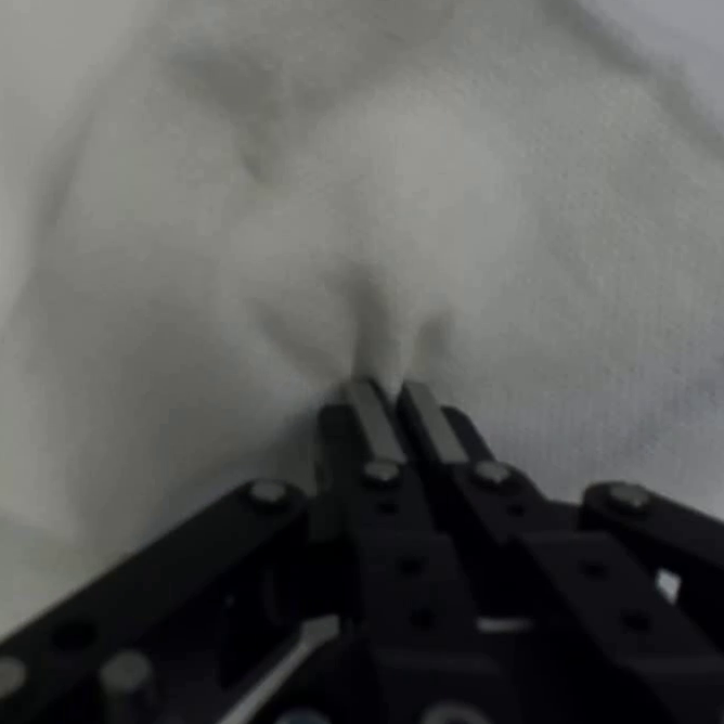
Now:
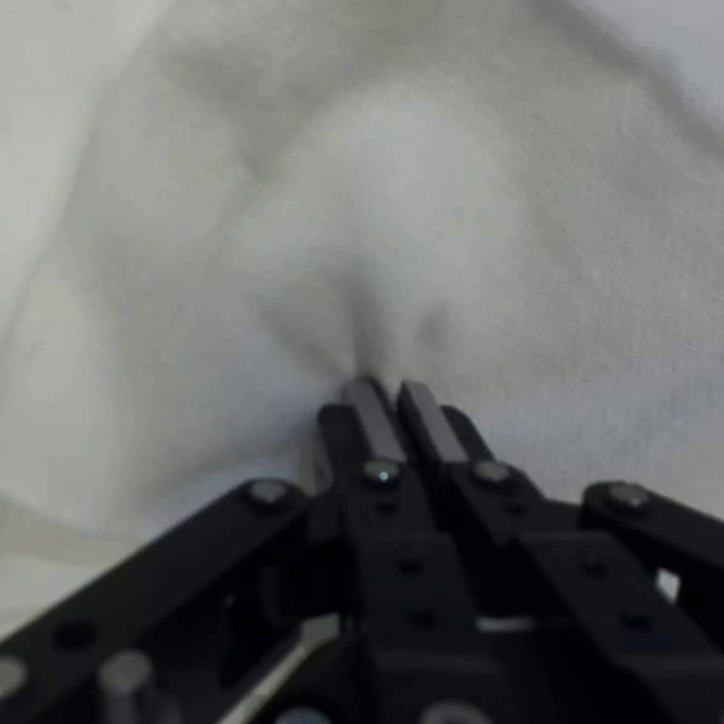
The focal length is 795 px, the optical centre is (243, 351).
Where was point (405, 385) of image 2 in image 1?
moved
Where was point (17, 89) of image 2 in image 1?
hidden
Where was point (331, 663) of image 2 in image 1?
on the gripper
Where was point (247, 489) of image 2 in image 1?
on the gripper
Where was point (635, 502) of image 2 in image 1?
on the gripper
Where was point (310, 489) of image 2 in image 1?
moved
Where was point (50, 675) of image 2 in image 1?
on the gripper
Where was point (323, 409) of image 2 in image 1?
moved
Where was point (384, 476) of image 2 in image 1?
on the gripper
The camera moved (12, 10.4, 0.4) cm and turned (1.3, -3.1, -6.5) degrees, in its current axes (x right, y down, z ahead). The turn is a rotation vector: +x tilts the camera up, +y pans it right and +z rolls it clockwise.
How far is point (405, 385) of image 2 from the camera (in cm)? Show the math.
Same point in image 1: it moved, so can't triangulate
Depth ≈ 16.5 cm
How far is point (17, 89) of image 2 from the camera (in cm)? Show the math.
Same point in image 1: hidden, so can't triangulate
Depth ≈ 18.3 cm
